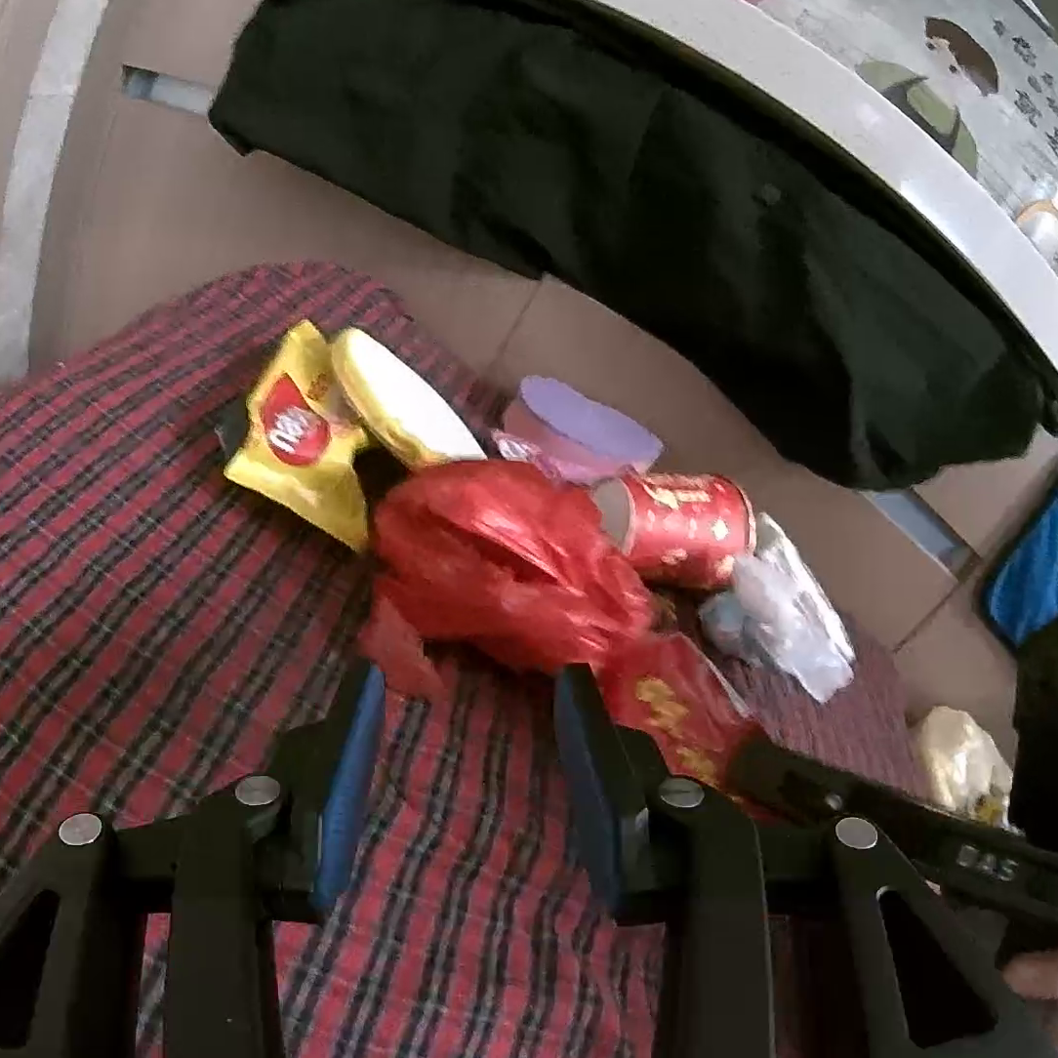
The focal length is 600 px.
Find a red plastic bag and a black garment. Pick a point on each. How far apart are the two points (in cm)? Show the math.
Red plastic bag: at (499, 557), depth ≈ 20.1 cm
Black garment: at (488, 108), depth ≈ 31.6 cm
Difference in the image plane ≈ 27.2 cm
Depth difference = 31.6 - 20.1 = 11.5 cm
Distance = √(difference in the image plane² + depth difference²) = √(27.2² + 11.5²) = 29.5 cm
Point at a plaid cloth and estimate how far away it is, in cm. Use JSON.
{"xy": [37, 619], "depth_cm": 15.4}
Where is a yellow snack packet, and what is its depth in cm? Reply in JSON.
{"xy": [304, 443], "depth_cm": 23.3}
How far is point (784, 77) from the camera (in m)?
0.26
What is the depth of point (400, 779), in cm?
17.6
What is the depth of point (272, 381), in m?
0.25
